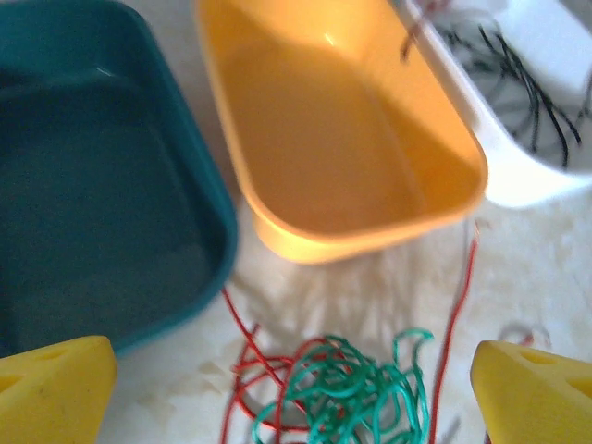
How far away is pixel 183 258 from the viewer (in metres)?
0.240

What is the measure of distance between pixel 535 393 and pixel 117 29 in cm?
31.2

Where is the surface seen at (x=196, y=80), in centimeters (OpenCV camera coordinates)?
(-8.1, -12.5, 31.5)

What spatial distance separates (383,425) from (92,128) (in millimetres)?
289

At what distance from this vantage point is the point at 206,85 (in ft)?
1.031

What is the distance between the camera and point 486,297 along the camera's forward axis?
26.6 cm

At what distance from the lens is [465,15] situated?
39.2cm

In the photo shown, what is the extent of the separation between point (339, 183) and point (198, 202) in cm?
10.9

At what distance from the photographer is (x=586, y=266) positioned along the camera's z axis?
0.959 ft

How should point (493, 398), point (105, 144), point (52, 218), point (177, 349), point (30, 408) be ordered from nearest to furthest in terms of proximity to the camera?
1. point (30, 408)
2. point (493, 398)
3. point (177, 349)
4. point (52, 218)
5. point (105, 144)

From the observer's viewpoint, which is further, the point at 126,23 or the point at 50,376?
the point at 126,23

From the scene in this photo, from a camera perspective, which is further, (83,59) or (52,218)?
(83,59)

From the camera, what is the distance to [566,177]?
0.244 m

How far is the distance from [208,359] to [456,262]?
192 mm

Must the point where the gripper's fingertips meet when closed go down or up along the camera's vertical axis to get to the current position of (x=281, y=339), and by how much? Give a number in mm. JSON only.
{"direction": "down", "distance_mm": 38}

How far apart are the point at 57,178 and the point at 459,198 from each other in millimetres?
277

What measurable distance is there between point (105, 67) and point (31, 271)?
0.170 meters

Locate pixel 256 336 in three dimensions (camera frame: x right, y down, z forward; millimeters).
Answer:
(-21, 70, 229)

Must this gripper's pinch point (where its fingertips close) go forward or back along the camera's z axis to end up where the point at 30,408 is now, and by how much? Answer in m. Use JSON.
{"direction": "back", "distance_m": 0.028}

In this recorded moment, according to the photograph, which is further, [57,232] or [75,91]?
[75,91]

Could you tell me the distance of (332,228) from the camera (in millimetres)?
268

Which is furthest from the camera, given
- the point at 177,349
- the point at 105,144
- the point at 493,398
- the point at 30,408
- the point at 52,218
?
the point at 105,144

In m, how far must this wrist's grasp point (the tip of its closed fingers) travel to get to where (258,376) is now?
0.135

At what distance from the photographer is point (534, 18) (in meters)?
0.364

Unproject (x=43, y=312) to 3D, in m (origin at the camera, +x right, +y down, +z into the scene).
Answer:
(-0.145, 0.052, 0.213)

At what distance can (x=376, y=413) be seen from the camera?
0.193 metres

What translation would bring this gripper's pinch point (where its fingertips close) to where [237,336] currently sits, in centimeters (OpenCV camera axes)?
(-3.4, 3.5, 13.3)
